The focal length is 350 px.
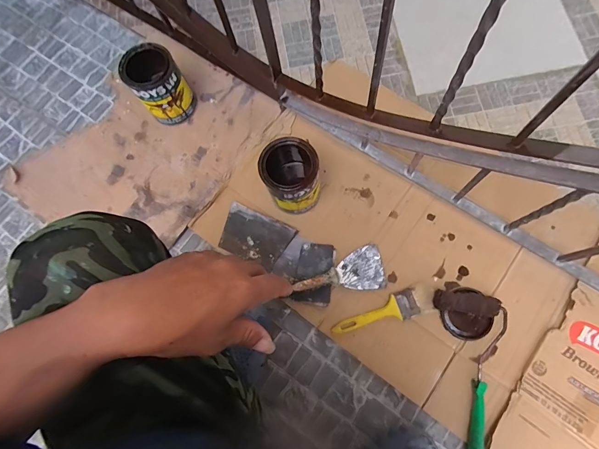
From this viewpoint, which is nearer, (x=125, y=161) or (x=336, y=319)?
(x=336, y=319)

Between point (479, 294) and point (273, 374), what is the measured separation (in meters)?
0.412

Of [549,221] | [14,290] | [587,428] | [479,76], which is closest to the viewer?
[14,290]

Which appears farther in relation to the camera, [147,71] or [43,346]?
[147,71]

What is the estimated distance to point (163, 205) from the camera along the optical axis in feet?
2.534

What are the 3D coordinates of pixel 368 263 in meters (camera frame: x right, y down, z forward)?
(0.137, 0.078, 0.679)

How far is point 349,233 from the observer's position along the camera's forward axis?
71.1 cm

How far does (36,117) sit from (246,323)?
90.9 cm

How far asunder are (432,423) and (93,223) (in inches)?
24.78

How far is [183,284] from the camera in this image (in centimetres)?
25.9

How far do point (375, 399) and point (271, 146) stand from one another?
0.495 metres

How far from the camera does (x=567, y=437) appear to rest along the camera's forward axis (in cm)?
56.7

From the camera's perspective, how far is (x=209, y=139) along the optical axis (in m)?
0.812

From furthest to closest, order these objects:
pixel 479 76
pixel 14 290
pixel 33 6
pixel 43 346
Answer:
pixel 33 6 → pixel 479 76 → pixel 14 290 → pixel 43 346

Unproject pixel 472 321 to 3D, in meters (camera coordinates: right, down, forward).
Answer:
(0.330, 0.185, 0.643)

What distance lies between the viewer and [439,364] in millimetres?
626

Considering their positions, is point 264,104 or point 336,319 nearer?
point 336,319

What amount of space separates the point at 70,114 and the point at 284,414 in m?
0.843

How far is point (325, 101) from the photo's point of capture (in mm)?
659

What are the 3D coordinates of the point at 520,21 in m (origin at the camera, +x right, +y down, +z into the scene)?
(0.557, -0.510, 0.848)

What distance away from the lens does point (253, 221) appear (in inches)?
28.77

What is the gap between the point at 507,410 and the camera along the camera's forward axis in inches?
23.37

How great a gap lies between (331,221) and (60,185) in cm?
60.4
